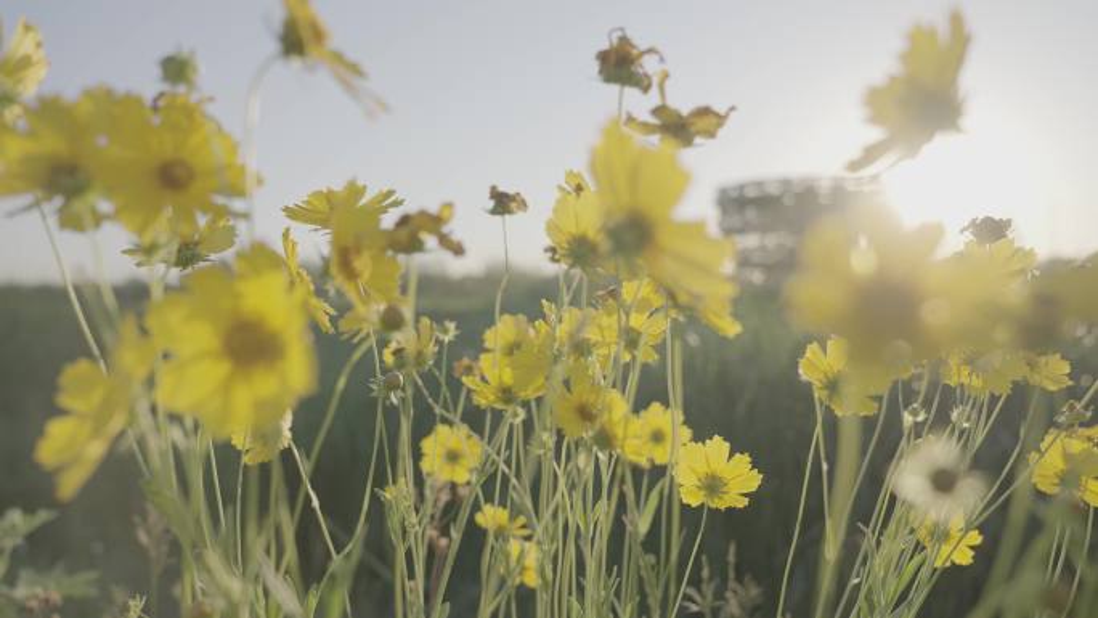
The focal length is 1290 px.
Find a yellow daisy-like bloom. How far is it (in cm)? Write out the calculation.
Position in the image: (654, 228)
Edge pixels: (602, 134), (727, 334)
Apparent size = sqrt((727 - 602)**2 + (334 - 134)**2) = 236 px
Physical size ~ 5.4 cm
Distance = focal length * physical size / apparent size = 1290 * 5.4 / 236 = 29.5 cm
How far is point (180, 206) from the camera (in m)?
0.30
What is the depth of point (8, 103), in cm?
31.8
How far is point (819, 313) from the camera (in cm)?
26.8
